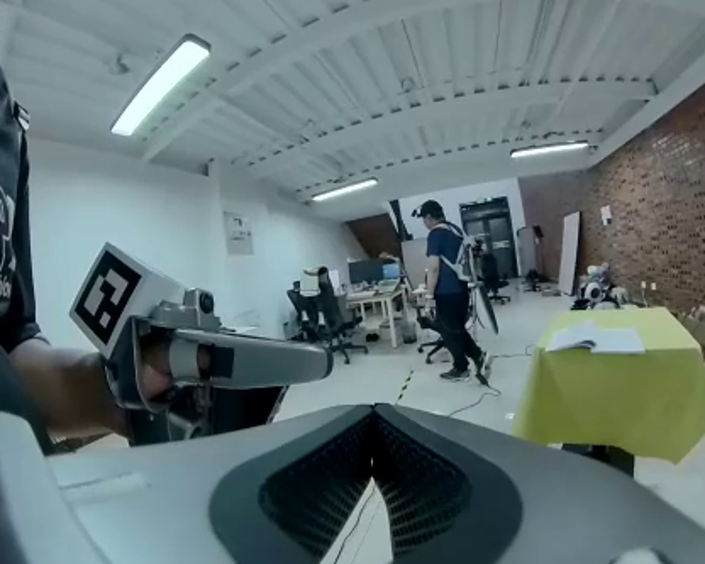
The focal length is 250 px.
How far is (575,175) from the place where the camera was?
399.4 cm

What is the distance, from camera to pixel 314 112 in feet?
8.436

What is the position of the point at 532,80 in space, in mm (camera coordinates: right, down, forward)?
(1897, -2206, 1947)

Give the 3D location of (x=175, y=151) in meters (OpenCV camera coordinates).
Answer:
(-2.263, -1.631, 2.741)

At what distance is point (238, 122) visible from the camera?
99.12 inches

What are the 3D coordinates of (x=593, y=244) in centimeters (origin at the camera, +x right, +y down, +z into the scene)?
(462.7, -73.2, 371.2)

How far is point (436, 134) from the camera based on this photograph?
331.2 cm

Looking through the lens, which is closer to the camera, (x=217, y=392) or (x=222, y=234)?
(x=217, y=392)

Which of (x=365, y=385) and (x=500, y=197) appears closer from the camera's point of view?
(x=365, y=385)

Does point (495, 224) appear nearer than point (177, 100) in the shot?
No

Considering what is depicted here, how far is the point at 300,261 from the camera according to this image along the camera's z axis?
4.729 m

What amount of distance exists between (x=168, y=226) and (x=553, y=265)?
314.59 inches

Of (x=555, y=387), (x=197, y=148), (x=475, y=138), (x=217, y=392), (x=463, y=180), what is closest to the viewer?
(x=217, y=392)

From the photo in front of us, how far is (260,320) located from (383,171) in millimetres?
3431

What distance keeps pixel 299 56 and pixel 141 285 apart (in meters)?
2.145

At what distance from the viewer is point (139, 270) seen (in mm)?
158

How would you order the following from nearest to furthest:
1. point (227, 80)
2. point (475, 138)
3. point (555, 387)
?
point (555, 387) → point (227, 80) → point (475, 138)

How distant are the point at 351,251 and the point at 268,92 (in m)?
4.071

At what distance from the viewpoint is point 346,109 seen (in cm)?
257.6

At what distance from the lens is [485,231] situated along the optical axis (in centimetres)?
571.8

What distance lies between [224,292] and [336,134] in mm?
2484

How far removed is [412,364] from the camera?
273.8 cm

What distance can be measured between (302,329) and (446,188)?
12.024 feet
